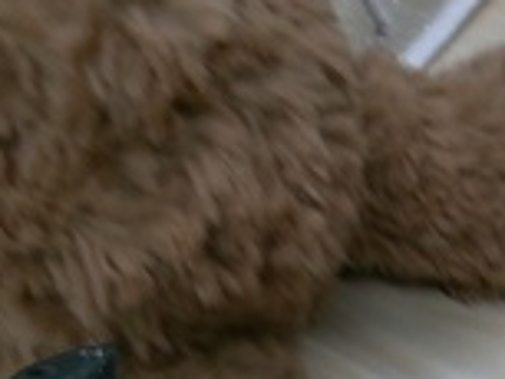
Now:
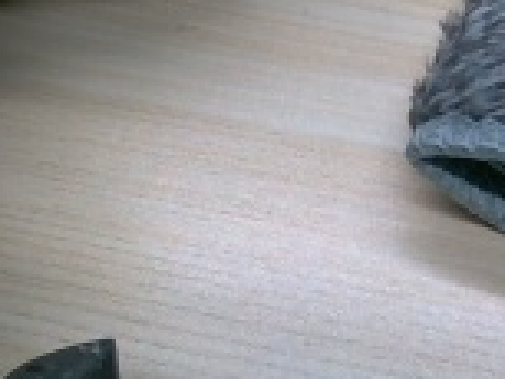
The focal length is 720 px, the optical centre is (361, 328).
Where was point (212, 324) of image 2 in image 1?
out of view
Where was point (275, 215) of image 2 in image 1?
out of view
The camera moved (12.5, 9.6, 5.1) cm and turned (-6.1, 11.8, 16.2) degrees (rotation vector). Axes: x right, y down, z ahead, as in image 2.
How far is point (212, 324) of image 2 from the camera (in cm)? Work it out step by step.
Match in image 1: out of view, so can't triangulate
Depth ≈ 11.4 cm
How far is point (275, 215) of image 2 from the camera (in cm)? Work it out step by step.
Match in image 1: out of view, so can't triangulate
Depth ≈ 12.3 cm
